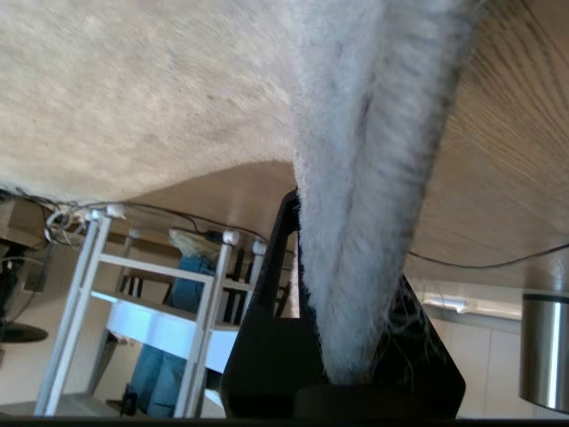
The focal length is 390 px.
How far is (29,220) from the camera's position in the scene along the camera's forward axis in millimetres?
1332

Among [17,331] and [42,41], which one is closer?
[42,41]

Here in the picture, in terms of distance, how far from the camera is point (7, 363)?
1595 millimetres

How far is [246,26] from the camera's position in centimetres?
24.7

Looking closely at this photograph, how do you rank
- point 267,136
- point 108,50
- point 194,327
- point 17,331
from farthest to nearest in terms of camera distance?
point 17,331, point 194,327, point 267,136, point 108,50

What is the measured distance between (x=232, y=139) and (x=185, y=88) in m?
0.111

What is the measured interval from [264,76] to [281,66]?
2.9 centimetres

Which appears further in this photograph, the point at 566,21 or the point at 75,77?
the point at 75,77

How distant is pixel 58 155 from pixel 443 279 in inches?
43.58

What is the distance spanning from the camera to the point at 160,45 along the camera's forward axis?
28.7 cm

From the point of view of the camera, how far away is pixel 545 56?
0.237 metres

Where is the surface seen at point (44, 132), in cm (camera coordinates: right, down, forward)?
(-35.2, -11.9, 56.1)

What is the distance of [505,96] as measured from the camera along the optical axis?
11.12 inches

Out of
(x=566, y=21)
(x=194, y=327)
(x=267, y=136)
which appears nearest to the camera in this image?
(x=566, y=21)

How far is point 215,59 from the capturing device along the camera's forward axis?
29.1cm

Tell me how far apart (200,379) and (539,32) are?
3.583ft

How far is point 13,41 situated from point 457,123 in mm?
384

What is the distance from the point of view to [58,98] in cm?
42.8

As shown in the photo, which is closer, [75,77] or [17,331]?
[75,77]

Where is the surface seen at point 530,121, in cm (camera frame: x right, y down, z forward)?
(20.1, -7.5, 30.7)

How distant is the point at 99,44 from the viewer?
0.984 ft

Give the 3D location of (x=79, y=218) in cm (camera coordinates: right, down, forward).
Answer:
(-69.0, 1.8, 128.4)

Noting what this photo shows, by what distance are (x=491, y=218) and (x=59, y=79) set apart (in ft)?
1.890
